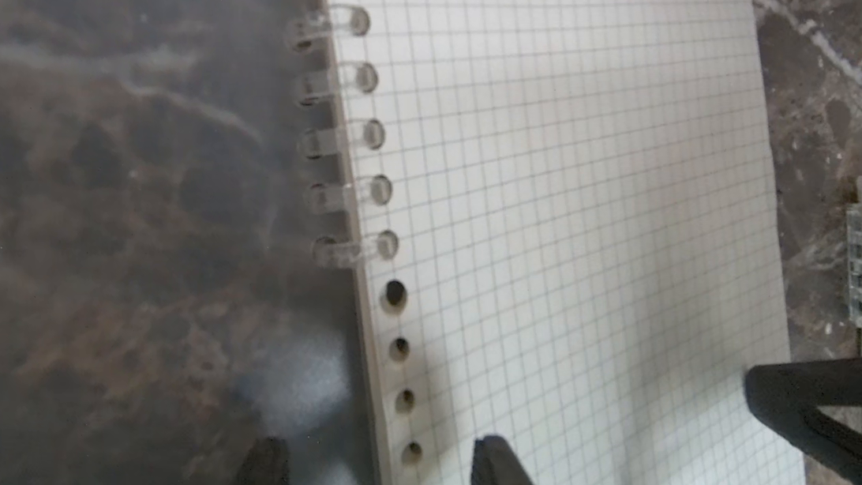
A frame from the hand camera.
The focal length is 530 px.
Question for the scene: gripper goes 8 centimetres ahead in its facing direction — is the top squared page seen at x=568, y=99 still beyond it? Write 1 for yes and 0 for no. 0
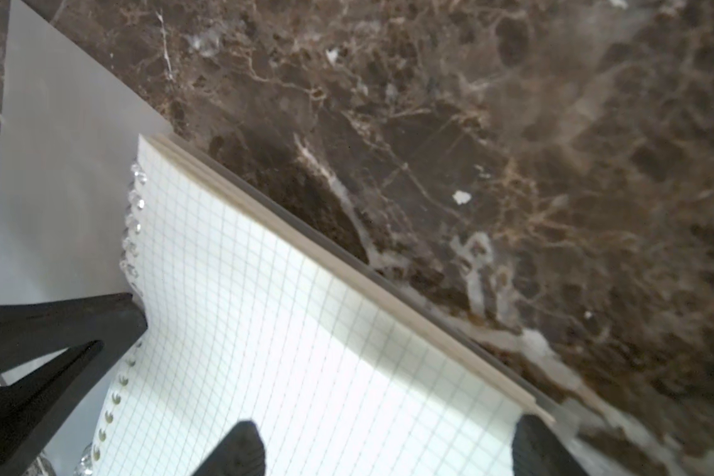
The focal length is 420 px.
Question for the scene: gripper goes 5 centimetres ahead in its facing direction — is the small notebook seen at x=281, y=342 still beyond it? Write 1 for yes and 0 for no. 0
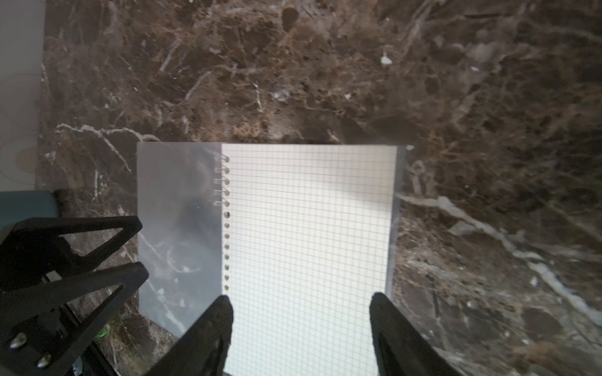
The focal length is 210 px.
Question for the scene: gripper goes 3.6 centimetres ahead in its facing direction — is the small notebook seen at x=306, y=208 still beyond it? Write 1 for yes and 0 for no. 1
